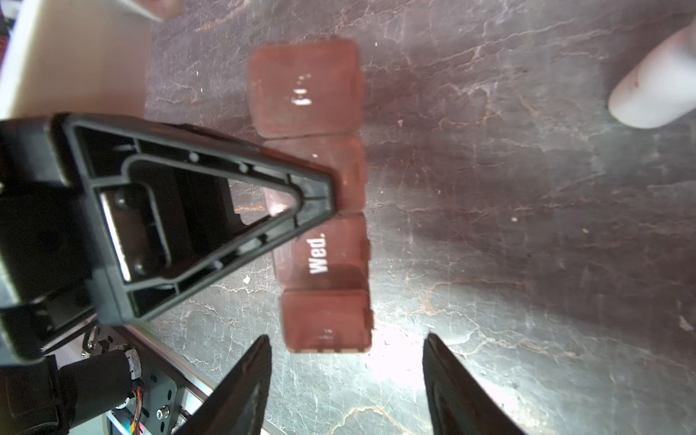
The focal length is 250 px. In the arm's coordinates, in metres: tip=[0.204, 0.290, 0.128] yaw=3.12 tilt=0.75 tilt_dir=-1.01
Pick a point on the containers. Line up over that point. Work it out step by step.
Containers: at (327, 256)
Spot straight below the gripper: (346, 347)
Gap right in the picture ≈ -0.005 m
Gap up in the picture ≈ 0.034 m
Picture right, in the arm's axes = (cos(yaw), sin(yaw)) = (cos(3.12), sin(3.12)) = (-1.000, 0.022)
Picture up, in the arm's axes = (-sin(yaw), cos(yaw)) = (-0.022, -1.000)
Move = gap right × picture right + gap up × picture up = -0.005 × (-1.000, 0.022) + 0.034 × (-0.022, -1.000) = (0.004, -0.034) m
Target = tip + move = (0.204, 0.290) + (0.004, -0.034) = (0.208, 0.256) m
Distance to move = √(0.004² + (-0.034)²) = 0.034 m
Lined up before the move (within 0.02 m)? 0.034 ≥ 0.02, so no
